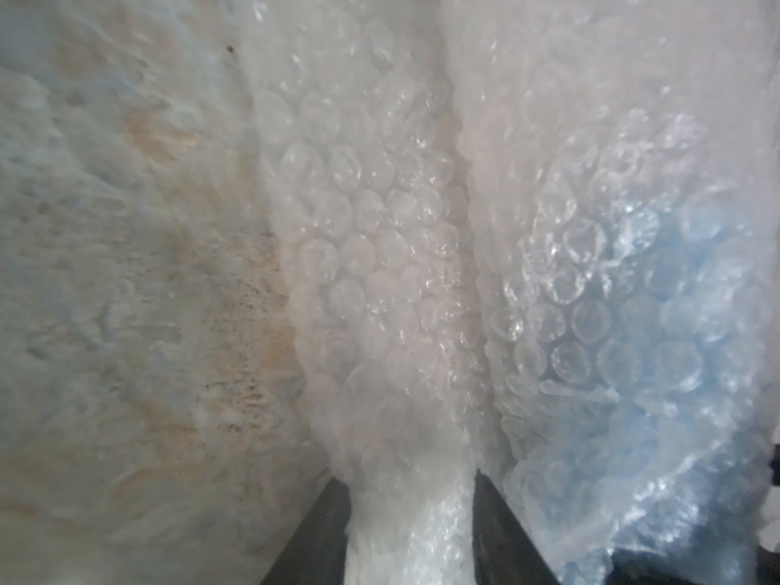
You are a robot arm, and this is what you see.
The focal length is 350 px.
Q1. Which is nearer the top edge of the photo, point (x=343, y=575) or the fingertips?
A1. the fingertips

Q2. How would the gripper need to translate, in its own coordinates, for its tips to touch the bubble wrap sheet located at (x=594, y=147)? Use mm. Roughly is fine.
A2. 37 millimetres right, 79 millimetres up and 15 millimetres forward

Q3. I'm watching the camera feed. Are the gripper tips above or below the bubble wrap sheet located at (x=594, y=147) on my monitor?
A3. below

